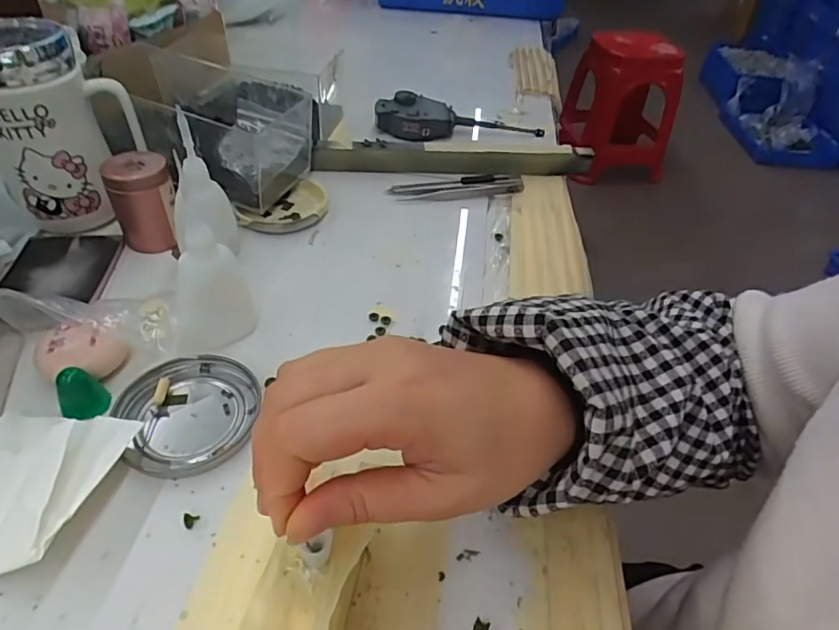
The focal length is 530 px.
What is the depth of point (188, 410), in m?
0.299
